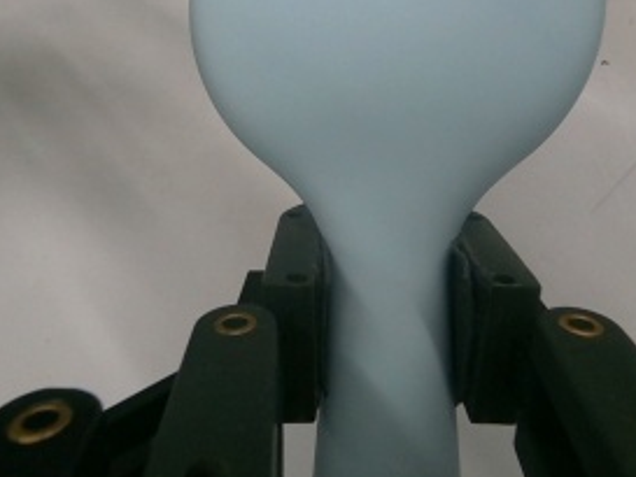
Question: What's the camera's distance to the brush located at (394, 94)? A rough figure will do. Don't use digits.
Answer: seven centimetres

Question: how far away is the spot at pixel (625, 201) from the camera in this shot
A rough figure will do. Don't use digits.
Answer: nineteen centimetres

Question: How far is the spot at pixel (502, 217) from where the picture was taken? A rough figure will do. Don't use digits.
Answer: nineteen centimetres

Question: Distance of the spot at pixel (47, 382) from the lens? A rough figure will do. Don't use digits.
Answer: eighteen centimetres

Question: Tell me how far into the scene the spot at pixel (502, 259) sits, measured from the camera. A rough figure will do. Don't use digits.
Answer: eight centimetres

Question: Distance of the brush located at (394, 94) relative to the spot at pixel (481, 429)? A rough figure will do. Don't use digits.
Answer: twelve centimetres

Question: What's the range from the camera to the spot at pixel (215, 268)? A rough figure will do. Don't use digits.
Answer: twenty centimetres

